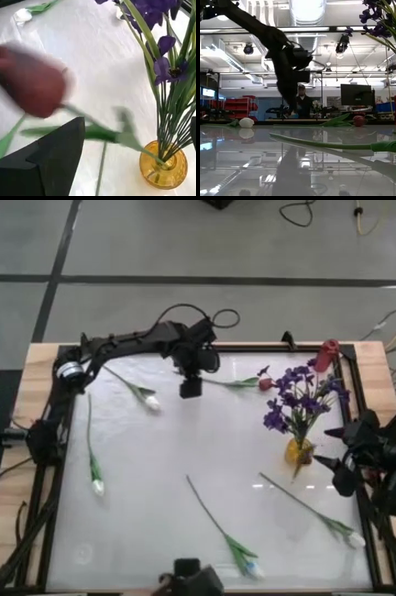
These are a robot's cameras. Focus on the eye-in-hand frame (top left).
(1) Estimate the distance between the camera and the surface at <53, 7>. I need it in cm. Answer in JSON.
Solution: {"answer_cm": 66.1}
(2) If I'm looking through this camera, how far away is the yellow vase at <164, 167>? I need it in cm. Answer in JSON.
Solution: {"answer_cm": 26.2}
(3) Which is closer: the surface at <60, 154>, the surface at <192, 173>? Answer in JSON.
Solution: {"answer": "surface at <60, 154>"}
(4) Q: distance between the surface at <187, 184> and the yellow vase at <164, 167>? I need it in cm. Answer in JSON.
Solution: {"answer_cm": 10.1}
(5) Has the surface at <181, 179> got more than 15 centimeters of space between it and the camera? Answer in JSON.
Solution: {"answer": true}
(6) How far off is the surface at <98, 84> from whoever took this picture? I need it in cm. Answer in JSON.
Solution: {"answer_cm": 46.5}
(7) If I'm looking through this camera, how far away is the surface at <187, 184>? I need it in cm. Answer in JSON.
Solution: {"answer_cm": 31.7}
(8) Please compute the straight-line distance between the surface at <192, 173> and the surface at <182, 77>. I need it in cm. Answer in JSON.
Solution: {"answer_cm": 26.5}
